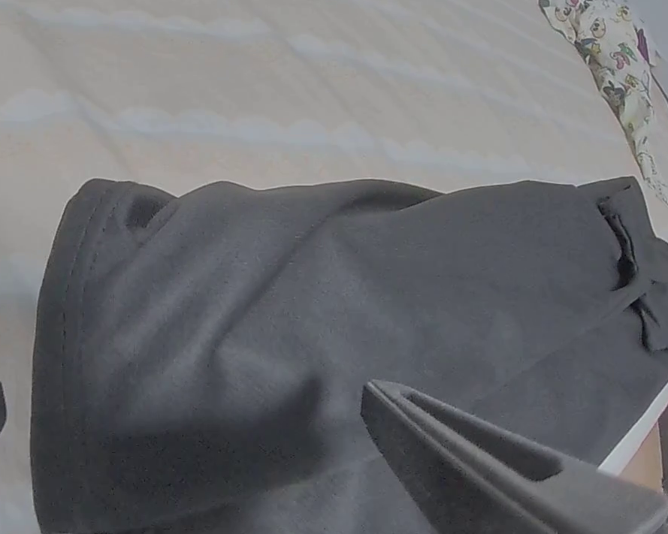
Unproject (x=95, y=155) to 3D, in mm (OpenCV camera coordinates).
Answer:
(-90, -42, 127)

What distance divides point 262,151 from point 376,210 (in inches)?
2.33

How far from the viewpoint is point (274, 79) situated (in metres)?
0.196

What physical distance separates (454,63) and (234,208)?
0.285 meters

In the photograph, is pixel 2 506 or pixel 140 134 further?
pixel 140 134

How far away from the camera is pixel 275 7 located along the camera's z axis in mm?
224

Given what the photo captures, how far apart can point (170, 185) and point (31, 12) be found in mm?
126

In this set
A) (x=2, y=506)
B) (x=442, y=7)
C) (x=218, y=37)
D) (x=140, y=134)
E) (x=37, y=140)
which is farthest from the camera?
(x=442, y=7)

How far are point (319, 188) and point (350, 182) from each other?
1.8 cm

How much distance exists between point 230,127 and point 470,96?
8.95 inches

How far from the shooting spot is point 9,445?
8.4 cm

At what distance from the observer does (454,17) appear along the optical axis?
1.249 feet

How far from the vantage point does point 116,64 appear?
0.480 feet

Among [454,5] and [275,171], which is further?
[454,5]

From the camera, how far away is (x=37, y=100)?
0.388 ft

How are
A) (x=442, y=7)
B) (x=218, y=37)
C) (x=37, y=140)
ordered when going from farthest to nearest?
(x=442, y=7)
(x=218, y=37)
(x=37, y=140)

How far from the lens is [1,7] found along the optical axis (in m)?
0.117

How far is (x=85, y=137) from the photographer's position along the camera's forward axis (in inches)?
4.98

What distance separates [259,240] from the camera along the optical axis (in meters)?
0.134

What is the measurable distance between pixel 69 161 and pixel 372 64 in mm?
209

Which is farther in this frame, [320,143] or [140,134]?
[320,143]

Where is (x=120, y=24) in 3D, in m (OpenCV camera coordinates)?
(-0.102, -0.126, 0.155)

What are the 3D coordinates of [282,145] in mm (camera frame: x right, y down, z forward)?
(-23, -58, 182)
